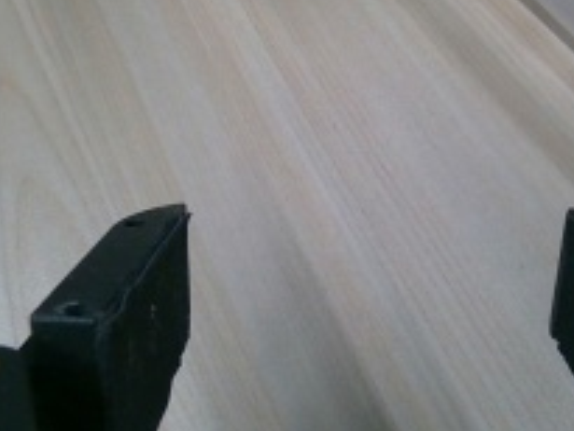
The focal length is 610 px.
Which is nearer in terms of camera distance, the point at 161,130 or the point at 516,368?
the point at 516,368

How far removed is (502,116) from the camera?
0.168 metres

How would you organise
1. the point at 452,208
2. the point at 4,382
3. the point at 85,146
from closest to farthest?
the point at 4,382, the point at 452,208, the point at 85,146

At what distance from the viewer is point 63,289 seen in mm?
73

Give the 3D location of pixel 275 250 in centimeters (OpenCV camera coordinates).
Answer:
(-0.3, 0.9, 15.6)

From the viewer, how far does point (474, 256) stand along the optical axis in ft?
0.493

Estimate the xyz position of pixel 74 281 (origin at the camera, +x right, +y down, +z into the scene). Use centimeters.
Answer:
(-2.6, 0.8, 7.5)

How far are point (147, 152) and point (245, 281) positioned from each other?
5.0 cm

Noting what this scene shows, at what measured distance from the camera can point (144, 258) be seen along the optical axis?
80 millimetres

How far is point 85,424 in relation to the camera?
69mm

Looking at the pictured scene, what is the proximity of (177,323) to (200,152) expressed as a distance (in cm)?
8.9

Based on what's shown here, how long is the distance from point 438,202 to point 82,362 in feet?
0.367

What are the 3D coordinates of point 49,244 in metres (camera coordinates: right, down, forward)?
(-0.062, 0.008, 0.163)

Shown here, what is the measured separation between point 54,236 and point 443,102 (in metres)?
0.114

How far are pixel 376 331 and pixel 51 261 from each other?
0.085 metres

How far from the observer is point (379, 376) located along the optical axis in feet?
0.455

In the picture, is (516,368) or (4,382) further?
(516,368)

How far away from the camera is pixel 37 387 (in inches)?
2.68

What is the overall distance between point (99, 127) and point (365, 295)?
0.092 m

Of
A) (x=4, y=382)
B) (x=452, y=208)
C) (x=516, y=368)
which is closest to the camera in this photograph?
(x=4, y=382)

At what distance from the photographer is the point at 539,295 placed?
0.472ft

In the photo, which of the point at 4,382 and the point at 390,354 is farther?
the point at 390,354

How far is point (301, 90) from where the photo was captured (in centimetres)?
17.9
